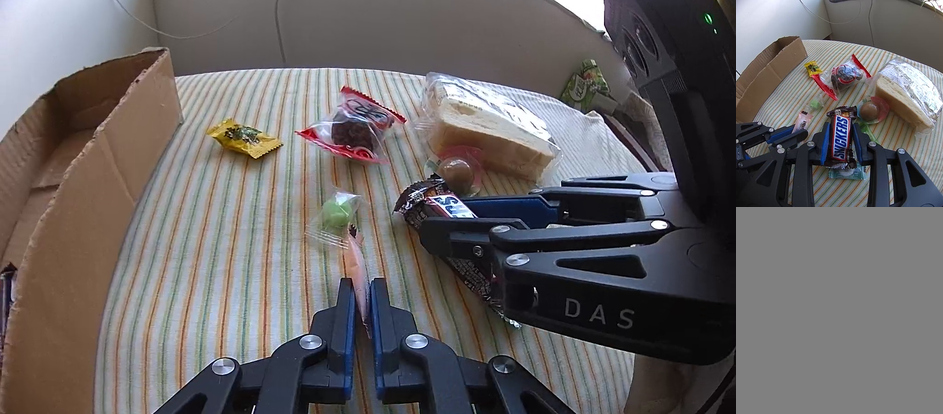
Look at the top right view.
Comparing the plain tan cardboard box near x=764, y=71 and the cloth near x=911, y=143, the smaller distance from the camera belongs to the cloth.
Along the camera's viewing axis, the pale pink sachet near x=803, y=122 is 14 cm out.
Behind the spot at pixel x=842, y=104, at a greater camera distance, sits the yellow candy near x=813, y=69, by 4 cm.
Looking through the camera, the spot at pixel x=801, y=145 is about 7 cm away.
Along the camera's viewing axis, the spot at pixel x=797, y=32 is 37 cm out.
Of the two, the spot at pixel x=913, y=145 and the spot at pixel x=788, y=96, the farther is the spot at pixel x=788, y=96.
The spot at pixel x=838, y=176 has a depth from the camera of 10 cm.
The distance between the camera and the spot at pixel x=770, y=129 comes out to 11 cm.
